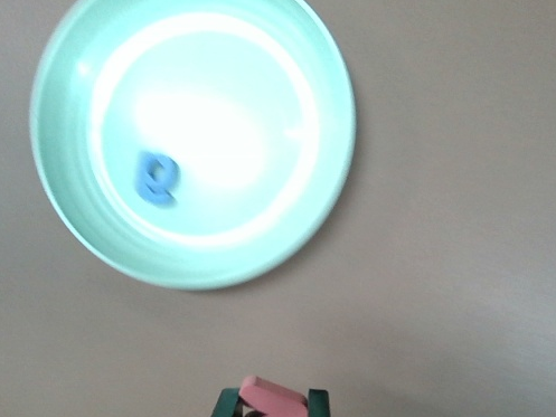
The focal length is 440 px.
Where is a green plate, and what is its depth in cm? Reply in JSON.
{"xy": [194, 111], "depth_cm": 28.1}
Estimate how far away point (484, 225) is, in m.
0.276
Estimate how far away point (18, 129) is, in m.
0.295
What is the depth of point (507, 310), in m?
0.278
